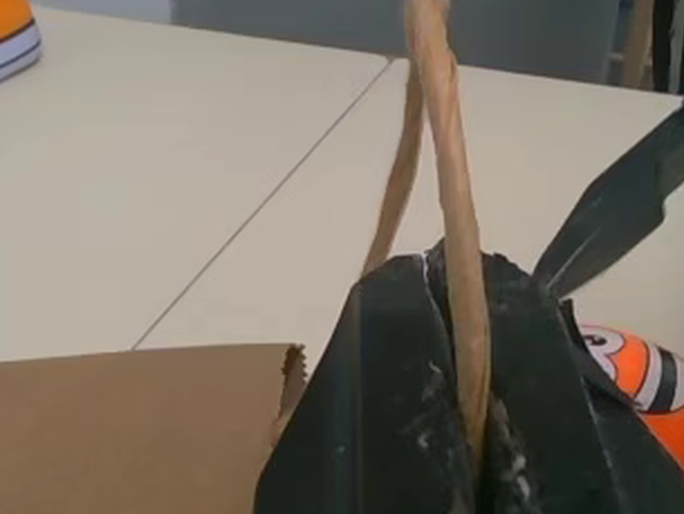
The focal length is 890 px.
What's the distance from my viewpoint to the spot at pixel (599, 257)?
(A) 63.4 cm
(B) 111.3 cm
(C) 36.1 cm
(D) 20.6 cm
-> (D)
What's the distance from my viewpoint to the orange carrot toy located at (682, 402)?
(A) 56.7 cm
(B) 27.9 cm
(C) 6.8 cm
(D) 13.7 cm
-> (B)
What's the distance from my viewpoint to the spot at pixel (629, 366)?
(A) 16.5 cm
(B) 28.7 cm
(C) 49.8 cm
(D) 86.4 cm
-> (B)
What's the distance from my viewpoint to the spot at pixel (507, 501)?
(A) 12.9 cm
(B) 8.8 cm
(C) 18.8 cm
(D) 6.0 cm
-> (D)
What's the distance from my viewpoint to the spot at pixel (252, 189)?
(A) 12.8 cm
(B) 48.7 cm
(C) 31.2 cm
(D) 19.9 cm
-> (B)
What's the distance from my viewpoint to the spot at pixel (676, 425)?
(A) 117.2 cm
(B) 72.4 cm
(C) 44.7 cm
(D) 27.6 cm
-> (D)
